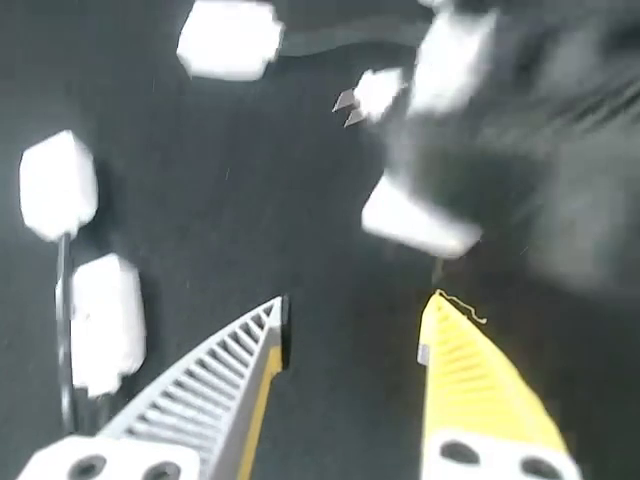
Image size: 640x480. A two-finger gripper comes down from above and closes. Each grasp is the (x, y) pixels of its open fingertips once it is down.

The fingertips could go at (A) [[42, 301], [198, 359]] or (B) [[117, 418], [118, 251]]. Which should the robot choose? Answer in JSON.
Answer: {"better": "B", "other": "blocked"}

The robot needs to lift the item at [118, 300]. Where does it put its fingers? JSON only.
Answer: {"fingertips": [[112, 244], [120, 430]]}

